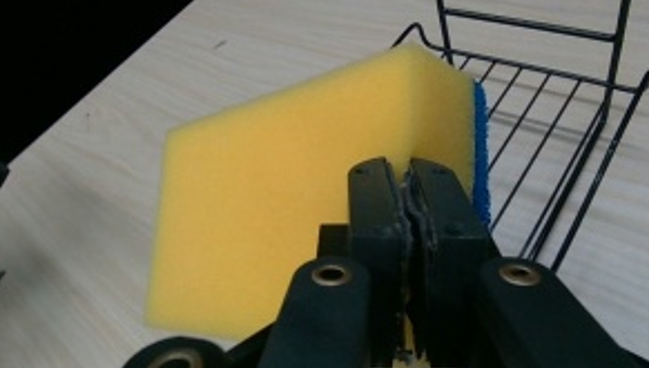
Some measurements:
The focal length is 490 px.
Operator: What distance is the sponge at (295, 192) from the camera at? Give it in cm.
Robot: 14 centimetres.
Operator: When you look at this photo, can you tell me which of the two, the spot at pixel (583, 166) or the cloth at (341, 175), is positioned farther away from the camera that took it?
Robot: Not visible.
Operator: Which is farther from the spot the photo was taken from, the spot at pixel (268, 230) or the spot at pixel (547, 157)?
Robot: The spot at pixel (547, 157).
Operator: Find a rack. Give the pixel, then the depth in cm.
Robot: (551, 112), 30 centimetres
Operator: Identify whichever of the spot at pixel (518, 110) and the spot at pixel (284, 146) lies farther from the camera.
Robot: The spot at pixel (518, 110).
